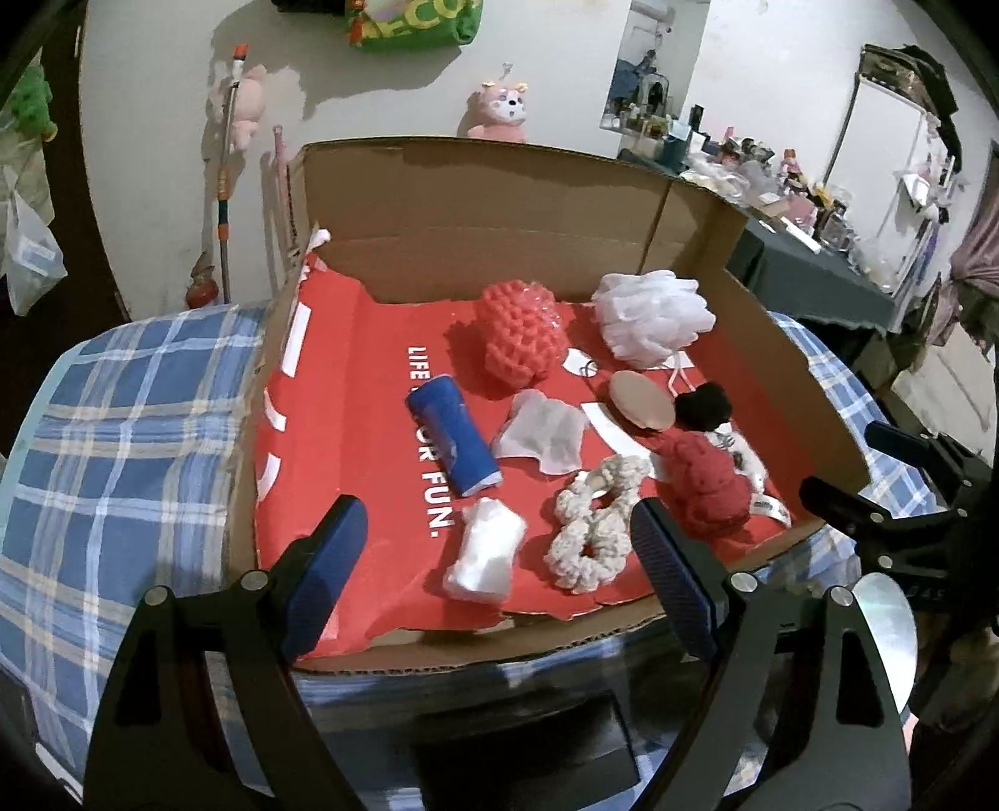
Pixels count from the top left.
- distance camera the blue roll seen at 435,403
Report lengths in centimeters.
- about 22.0 centimeters
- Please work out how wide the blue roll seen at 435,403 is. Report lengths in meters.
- about 0.025 meters
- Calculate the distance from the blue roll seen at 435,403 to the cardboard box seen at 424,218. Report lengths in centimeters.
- about 13.8 centimeters
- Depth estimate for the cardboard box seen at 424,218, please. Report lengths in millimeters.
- about 253 millimeters
